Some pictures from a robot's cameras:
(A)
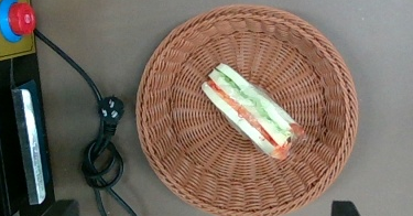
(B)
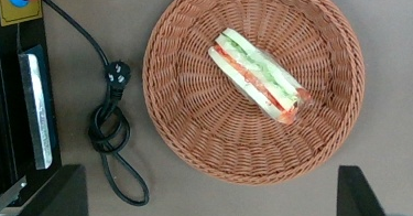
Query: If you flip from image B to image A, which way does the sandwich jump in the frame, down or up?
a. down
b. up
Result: a. down
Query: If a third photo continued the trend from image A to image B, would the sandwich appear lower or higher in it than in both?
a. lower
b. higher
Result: b. higher
